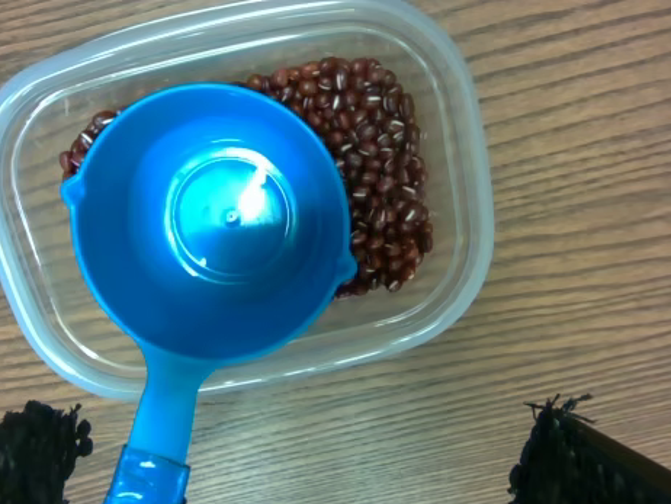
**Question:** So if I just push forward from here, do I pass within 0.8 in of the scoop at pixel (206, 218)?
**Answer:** nope

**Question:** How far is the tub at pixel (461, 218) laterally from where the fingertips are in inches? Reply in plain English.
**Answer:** Roughly 2.0 in to the right for the tub at pixel (461, 218).

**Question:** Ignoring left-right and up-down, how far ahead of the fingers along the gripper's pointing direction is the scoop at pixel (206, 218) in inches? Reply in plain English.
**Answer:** About 3.9 in.

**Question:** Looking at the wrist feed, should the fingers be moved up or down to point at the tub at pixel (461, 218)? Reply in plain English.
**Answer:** Up.

